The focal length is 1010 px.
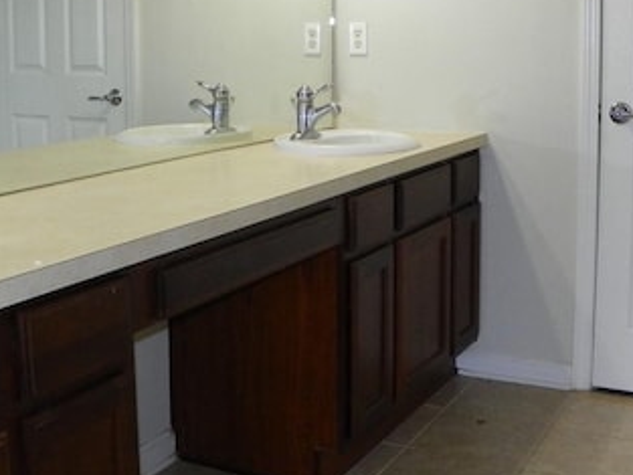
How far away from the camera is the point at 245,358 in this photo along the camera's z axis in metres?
2.63

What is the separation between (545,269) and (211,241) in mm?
1671

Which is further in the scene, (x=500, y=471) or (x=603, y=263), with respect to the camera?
(x=603, y=263)

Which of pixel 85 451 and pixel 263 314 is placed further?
pixel 263 314

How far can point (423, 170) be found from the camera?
287 centimetres

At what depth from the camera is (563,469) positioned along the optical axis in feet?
9.00

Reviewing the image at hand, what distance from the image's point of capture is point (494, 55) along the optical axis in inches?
126

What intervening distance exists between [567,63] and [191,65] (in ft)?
3.85

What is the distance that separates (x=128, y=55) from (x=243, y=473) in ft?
3.68

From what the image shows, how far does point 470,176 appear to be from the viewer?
3207mm

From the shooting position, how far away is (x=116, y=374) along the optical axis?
1649 millimetres

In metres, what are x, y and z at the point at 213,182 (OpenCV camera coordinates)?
(-0.23, -0.12, 2.28)

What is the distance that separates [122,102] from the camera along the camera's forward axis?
2428 millimetres

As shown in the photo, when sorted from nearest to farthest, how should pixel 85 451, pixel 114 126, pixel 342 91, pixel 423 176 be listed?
pixel 85 451, pixel 114 126, pixel 423 176, pixel 342 91

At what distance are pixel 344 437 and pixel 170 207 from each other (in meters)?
0.92

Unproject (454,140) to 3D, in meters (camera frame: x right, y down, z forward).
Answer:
(0.42, -0.30, 3.10)

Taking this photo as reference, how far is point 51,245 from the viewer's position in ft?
5.23

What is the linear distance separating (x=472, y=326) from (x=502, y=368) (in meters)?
0.19

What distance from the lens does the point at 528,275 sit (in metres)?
3.32

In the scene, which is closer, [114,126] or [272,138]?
[114,126]

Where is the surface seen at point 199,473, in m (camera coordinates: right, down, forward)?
(-0.31, 0.62, 2.71)

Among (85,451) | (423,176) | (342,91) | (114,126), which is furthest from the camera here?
(342,91)

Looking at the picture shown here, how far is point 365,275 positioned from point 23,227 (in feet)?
3.43
